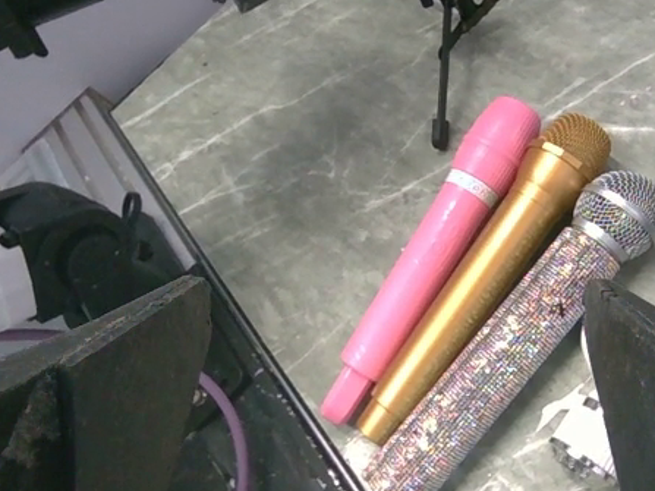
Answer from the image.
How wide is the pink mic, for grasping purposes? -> About 34 millimetres
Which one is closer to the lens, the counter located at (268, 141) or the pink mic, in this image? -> The pink mic
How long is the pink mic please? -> About 234 millimetres
